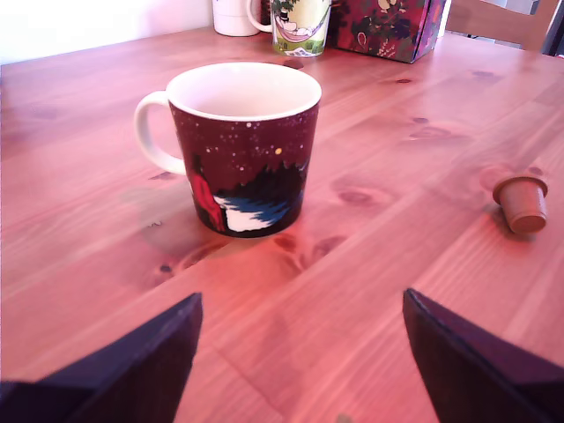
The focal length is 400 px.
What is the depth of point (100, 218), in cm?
24.7
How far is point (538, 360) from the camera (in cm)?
8.1
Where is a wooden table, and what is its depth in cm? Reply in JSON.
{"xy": [88, 221], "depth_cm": 24.4}
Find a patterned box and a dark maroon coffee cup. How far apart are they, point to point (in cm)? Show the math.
Patterned box: pixel (387, 25), depth ≈ 49.8 cm
Dark maroon coffee cup: pixel (246, 145), depth ≈ 18.9 cm
Offset across the image ≈ 25.0 cm
Depth offset = 49.8 − 18.9 = 30.9 cm
Total distance = √(offset across the image² + depth offset²) = √(25.0² + 30.9²) = 39.7 cm
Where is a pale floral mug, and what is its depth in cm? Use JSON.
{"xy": [300, 25], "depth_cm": 48.9}
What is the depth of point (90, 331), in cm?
18.2
